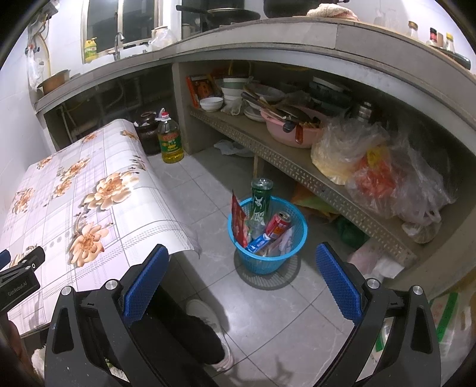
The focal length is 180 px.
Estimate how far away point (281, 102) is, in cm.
70.2
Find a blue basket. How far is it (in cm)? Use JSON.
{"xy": [260, 265], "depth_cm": 55.5}
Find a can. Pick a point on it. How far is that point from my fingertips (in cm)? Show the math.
Where the fingertips would meet: pixel (245, 247), depth ≈ 12.9 cm
Can: pixel (280, 222), depth ≈ 60.6 cm
Ahead = object depth - fingertip depth = 60.6 - 12.9 = 47.7 cm
Right of the fingertips ≈ 12.2 cm
Down from the fingertips ≈ 5.0 cm
Straight-line distance = √(ahead² + right² + down²) = √(47.7² + 12.2² + 5.0²) = 49.5 cm
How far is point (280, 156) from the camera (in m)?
0.59
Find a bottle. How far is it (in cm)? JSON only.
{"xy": [169, 132], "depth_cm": 104.2}
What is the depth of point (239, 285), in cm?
62.5
